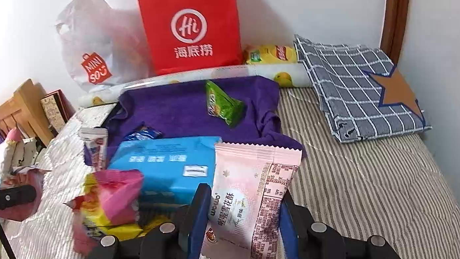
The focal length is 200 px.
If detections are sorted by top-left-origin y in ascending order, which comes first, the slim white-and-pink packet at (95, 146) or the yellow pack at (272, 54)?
the yellow pack
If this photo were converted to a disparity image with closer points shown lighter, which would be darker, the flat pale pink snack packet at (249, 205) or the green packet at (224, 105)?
the green packet
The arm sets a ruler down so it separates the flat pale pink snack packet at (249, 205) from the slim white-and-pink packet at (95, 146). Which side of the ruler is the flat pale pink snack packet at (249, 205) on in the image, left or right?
right
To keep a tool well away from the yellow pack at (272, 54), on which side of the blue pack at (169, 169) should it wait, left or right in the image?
left
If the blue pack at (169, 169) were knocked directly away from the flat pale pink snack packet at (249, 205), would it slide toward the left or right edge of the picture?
left
